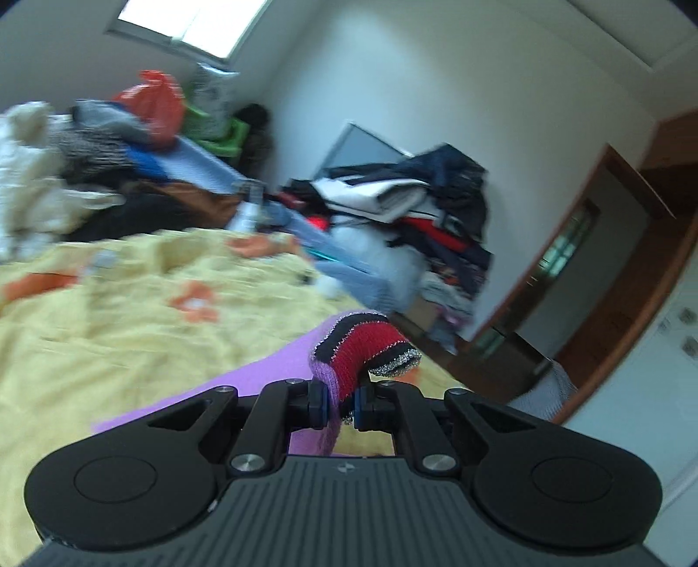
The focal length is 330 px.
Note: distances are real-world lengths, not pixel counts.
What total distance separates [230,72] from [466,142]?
183.6 cm

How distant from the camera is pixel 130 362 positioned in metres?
0.320

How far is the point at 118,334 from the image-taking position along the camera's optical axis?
0.336 meters

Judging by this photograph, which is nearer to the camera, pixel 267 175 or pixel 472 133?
pixel 472 133

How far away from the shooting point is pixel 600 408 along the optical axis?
1083 millimetres

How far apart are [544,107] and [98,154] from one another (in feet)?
8.426

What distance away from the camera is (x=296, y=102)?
7.876 ft

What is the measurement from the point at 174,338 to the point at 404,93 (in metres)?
2.407

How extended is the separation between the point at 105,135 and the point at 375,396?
984mm

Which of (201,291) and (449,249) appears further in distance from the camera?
(449,249)

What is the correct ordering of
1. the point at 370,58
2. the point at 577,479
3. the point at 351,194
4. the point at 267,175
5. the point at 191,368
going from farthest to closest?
the point at 267,175 > the point at 370,58 > the point at 351,194 > the point at 191,368 > the point at 577,479

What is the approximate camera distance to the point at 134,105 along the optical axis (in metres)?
0.886

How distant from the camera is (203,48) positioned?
160.8 centimetres

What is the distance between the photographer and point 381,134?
2.250 meters

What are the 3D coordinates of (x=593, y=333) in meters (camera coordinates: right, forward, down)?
(1.964, 1.991, 0.320)

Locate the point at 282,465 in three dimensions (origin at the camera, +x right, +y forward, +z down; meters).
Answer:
(-0.013, 0.060, 0.036)

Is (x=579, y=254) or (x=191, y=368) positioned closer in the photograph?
(x=191, y=368)

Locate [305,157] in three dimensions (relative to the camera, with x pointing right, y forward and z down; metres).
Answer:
(-0.319, 2.511, -1.114)

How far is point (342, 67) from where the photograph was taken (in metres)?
2.196

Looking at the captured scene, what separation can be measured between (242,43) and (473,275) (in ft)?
7.839

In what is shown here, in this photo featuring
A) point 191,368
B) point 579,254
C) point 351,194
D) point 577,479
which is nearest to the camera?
point 577,479

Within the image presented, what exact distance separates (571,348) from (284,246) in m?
2.525

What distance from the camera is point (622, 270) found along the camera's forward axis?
203.2 centimetres
